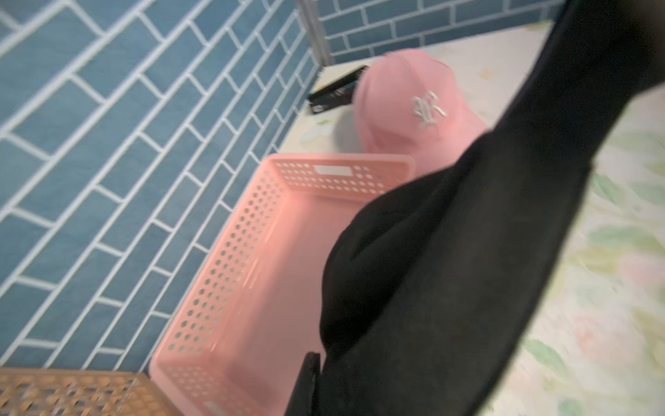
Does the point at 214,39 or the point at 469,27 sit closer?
the point at 214,39

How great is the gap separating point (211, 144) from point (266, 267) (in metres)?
0.239

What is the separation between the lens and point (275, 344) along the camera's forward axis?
12.97 inches

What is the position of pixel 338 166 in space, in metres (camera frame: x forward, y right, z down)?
(0.350, 0.020, -0.079)

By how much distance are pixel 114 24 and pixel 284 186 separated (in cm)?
29.6

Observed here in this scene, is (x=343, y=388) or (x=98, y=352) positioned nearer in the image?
(x=343, y=388)

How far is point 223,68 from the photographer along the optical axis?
431 mm

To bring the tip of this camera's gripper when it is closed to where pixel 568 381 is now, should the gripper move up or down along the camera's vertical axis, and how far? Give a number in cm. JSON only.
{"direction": "down", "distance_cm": 8.0}

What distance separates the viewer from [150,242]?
1.225ft

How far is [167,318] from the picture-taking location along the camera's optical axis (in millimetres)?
414

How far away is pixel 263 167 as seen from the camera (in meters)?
0.392

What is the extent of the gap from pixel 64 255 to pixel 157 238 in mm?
103

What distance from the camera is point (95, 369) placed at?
0.337 metres

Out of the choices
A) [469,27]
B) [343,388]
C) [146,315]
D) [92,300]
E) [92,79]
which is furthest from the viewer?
[469,27]

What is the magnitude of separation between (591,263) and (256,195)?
42.4 cm

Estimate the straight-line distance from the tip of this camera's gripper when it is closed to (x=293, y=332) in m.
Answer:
0.253

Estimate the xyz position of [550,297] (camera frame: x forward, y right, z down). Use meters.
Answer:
(0.236, 0.229, 0.070)

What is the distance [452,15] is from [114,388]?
863 millimetres

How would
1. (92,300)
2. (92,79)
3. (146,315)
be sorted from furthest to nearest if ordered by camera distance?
(146,315) → (92,300) → (92,79)

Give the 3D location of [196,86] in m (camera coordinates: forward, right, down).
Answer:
(0.395, -0.219, -0.217)

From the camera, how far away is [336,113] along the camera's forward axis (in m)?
0.528

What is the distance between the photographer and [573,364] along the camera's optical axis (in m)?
0.209

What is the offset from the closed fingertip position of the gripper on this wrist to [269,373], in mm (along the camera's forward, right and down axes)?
(218, -74, 138)

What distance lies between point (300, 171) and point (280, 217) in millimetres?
92

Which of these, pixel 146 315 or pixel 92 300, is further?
pixel 146 315

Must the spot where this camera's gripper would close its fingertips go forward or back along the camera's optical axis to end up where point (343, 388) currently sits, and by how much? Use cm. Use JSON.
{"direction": "back", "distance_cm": 2.6}

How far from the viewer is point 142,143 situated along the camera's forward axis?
0.341 m
